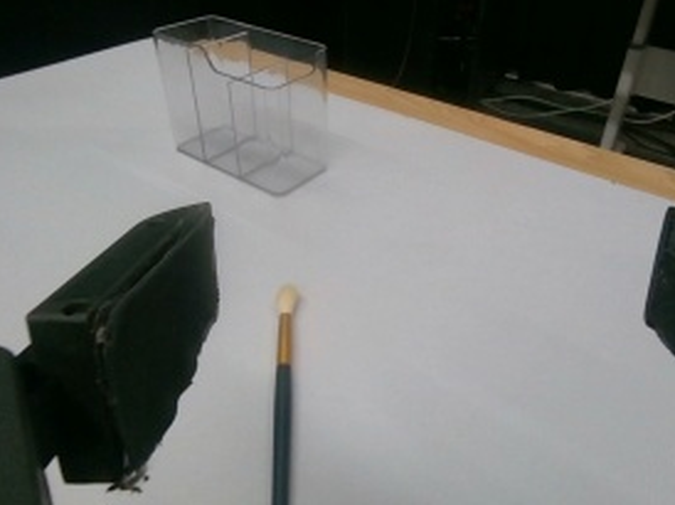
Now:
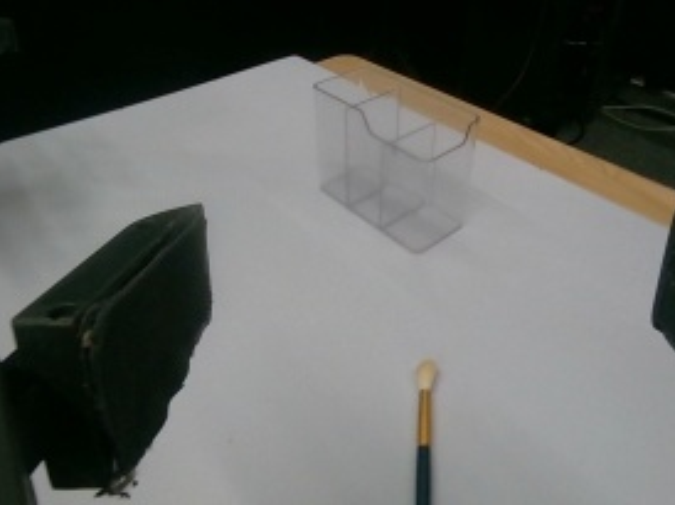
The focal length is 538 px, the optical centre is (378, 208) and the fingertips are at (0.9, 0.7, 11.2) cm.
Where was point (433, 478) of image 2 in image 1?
[295, 395]
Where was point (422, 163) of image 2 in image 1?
[269, 91]
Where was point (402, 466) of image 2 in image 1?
[261, 385]
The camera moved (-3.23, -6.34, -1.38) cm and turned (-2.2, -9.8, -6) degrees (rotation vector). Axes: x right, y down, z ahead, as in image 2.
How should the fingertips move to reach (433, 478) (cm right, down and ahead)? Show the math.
Same point in image 1: (295, 395)
Lens distortion: small
Corrected for the turn = (295, 395) rotated by (2.2, 9.8, 6) degrees = (370, 365)
Shift in y = 365 - 478 = -113 px
Pixels from centre = 365 - 208 = 157 px
Depth = (focal length · move down - pixels from centre · move ahead) / shift = (538 · (-6.34) - 157 · (-1.38)) / (-113) = (-3410.92 - (-216.66)) / (-113) = -3194.26 / (-113) = 28.3 cm
Right of the camera = (x - centre x) · depth / focal length = (433 - 378) · 28.3 / 538 = 2.9 cm
Down from the camera = (y - centre y) · depth / focal length = (478 - 208) · 28.3 / 538 = 14.2 cm
From the fingertips = (right, down, depth) - fingertips = (2.9, 14.2, 28.3) - (0.9, 0.7, 11.2) = (2.0, 13.5, 17.1) cm
Is that point where the fingertips would close? no
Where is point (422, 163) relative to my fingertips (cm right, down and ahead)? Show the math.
Same point in image 1: (269, 91)
Lens distortion: small
Corrected for the turn = (269, 91) rotated by (2.2, 9.8, 6) degrees = (375, 66)
Shift in y = 66 - 163 = -97 px
Pixels from centre = 66 - 208 = -142 px
Depth = (focal length · move down - pixels from centre · move ahead) / shift = (538 · (-6.34) - (-142) · (-1.38)) / (-97) = (-3410.92 - 195.96) / (-97) = -3606.88 / (-97) = 37.2 cm
Right of the camera = (x - centre x) · depth / focal length = (422 - 378) · 37.2 / 538 = 3.0 cm
Down from the camera = (y - centre y) · depth / focal length = (163 - 208) · 37.2 / 538 = -3.1 cm
From the fingertips = (right, down, depth) - fingertips = (3.0, -3.1, 37.2) - (0.9, 0.7, 11.2) = (2.1, -3.8, 26.0) cm
Is that point where the fingertips would close? no
